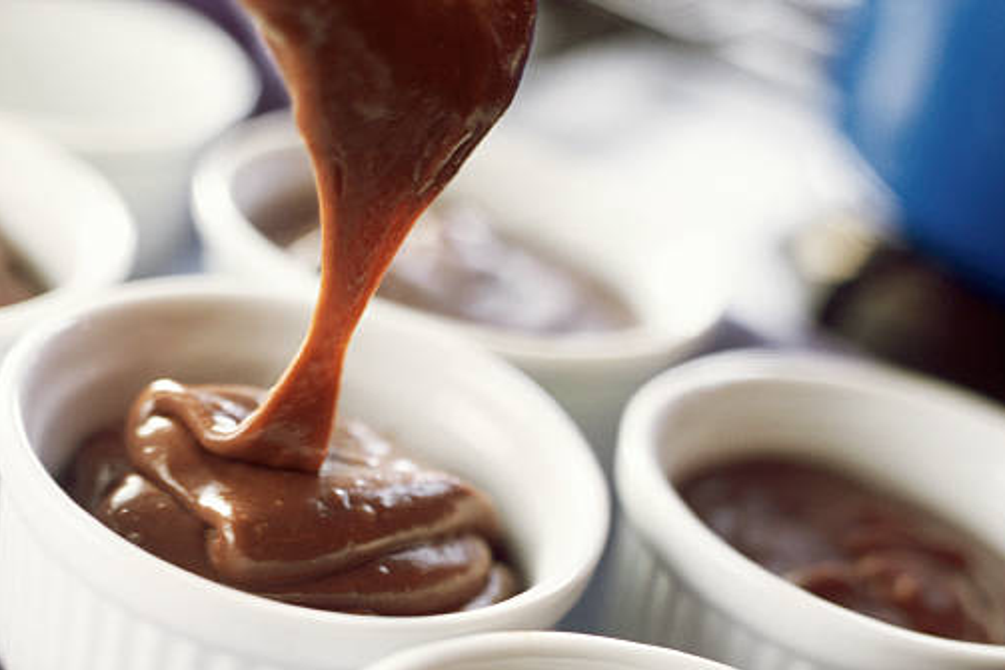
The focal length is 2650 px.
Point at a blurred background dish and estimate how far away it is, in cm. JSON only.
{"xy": [504, 269], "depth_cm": 47.3}
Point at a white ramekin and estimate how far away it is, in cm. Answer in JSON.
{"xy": [204, 639], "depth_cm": 35.0}
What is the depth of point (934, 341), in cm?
52.0
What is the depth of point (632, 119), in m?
0.613
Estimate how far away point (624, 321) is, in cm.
48.2
